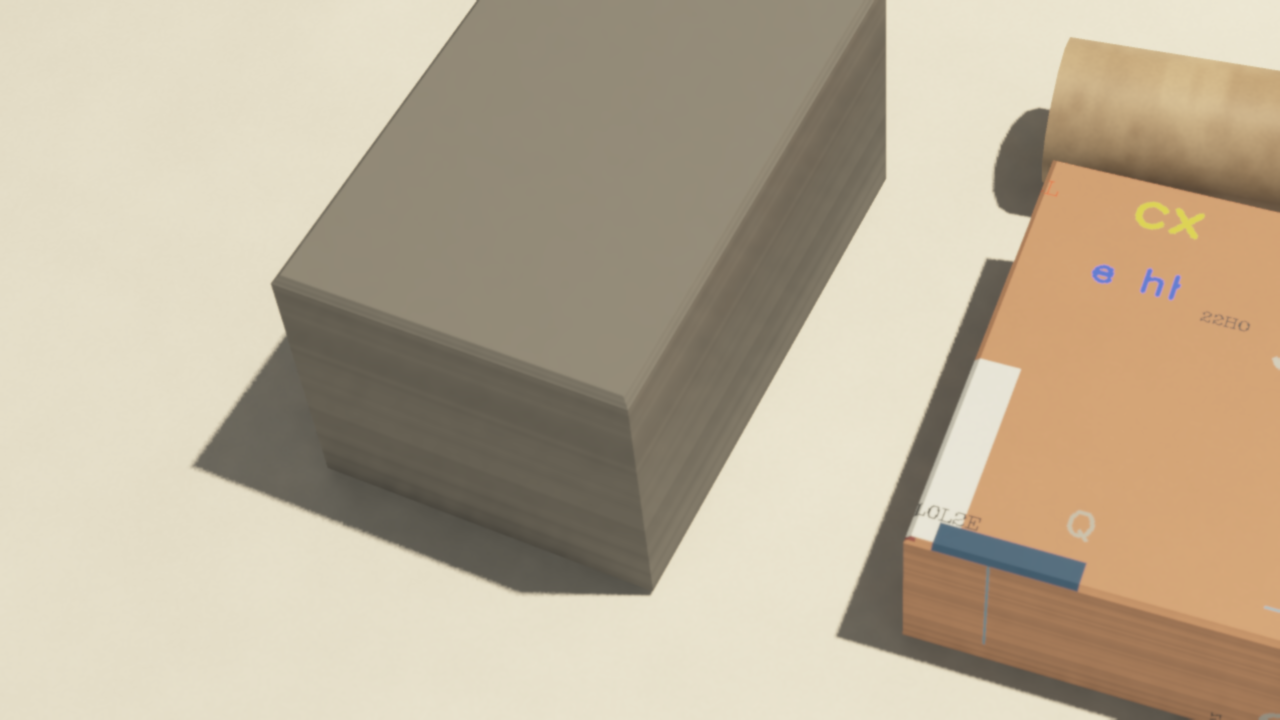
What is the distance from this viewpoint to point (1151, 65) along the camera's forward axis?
0.402m

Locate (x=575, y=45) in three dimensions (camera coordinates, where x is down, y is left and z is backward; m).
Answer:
(-0.049, 0.010, -0.382)

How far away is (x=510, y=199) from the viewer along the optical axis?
14.33 inches

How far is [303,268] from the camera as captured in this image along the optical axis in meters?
0.359

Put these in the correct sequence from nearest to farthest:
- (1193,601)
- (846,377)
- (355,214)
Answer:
(1193,601) < (355,214) < (846,377)

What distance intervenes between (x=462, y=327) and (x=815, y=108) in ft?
0.218

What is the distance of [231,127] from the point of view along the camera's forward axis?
446mm

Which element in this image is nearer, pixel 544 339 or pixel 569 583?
pixel 544 339

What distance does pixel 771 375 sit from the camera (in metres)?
0.398

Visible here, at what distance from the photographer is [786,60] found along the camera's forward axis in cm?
37.7

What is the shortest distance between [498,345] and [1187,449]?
0.327 feet

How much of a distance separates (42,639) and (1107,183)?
0.180 meters

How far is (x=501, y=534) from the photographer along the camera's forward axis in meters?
0.387

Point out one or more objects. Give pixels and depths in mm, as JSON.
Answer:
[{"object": "block", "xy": [587, 260], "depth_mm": 356}]

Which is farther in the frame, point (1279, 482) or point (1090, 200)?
point (1090, 200)

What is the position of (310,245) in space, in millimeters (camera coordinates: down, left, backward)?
(-17, 48, -362)

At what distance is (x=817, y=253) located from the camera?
400 mm

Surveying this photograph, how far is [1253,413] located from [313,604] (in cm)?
14.4
